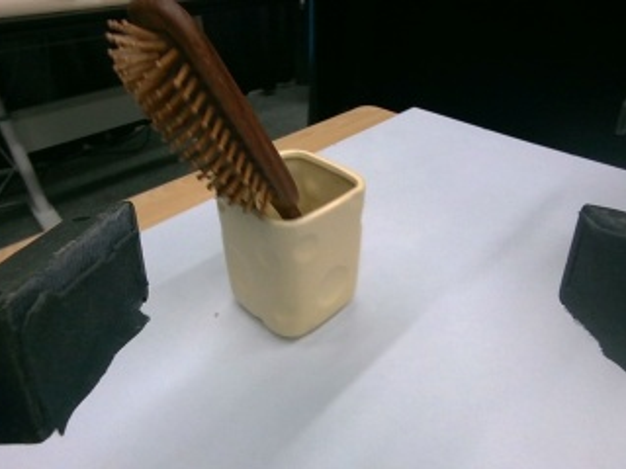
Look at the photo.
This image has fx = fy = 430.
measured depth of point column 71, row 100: 60.2 inches.
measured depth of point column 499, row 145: 23.2 inches.
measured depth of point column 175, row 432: 10.3 inches.
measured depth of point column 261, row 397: 11.1 inches.
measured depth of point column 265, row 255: 10.7 inches.
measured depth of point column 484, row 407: 10.8 inches.
